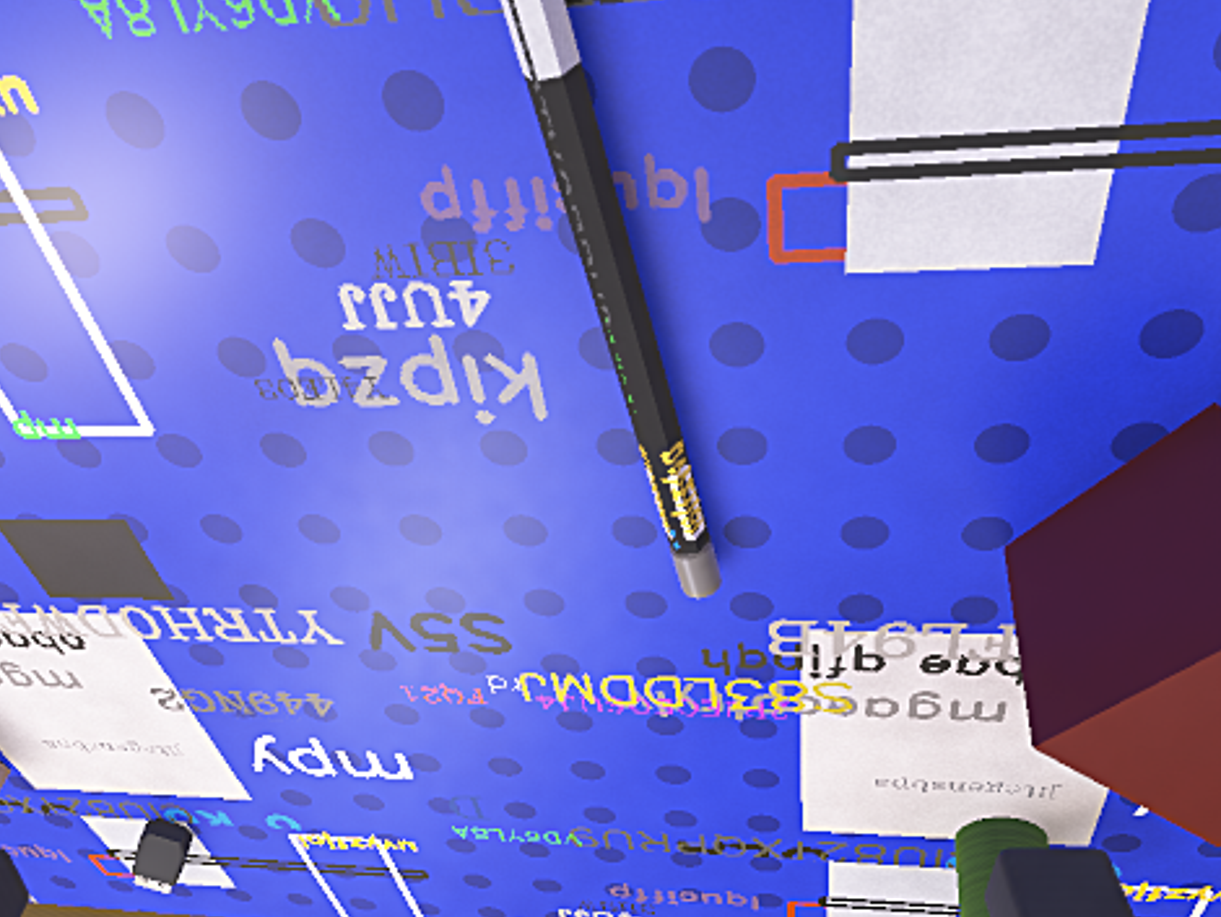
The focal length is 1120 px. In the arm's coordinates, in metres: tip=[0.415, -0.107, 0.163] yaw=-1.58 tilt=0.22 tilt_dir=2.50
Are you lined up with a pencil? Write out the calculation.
Pencil: pixel (601, 237)
Spot straight below the gripper: (628, 287)
Error right in the picture ≈ -0.004 m
Error up in the picture ≈ 0.009 m
Picture right, in the arm's axes = (cos(yaw), sin(yaw)) = (cos(-1.58), sin(-1.58)) = (-0.009, -1.000)
Picture up, in the arm's axes = (-sin(yaw), cos(yaw)) = (1.000, -0.009)
Move = error right × picture right + error up × picture up = -0.004 × (-0.009, -1.000) + 0.009 × (1.000, -0.009) = (0.009, 0.004) m
Target = tip + move = (0.415, -0.107) + (0.009, 0.004) = (0.424, -0.103) m
Length of the move = √(0.009² + 0.004²) = 0.010 m
Lined up (within 0.02 m)? 0.010 < 0.02, so yes
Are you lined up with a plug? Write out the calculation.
Plug: pixel (162, 855)
Spot straight below the gripper: (628, 287)
Error right in the picture ≈ -0.142 m
Error up in the picture ≈ -0.217 m
Picture right, in the arm's axes = (cos(yaw), sin(yaw)) = (cos(-1.58), sin(-1.58)) = (-0.009, -1.000)
Picture up, in the arm's axes = (-sin(yaw), cos(yaw)) = (1.000, -0.009)
Move = error right × picture right + error up × picture up = -0.142 × (-0.009, -1.000) + (-0.217) × (1.000, -0.009) = (-0.216, 0.144) m
Target = tip + move = (0.415, -0.107) + (-0.216, 0.144) = (0.199, 0.037) m
Length of the move = √((-0.216)² + 0.144²) = 0.260 m
Lined up (within 0.02 m)? 0.260 ≥ 0.02, so no
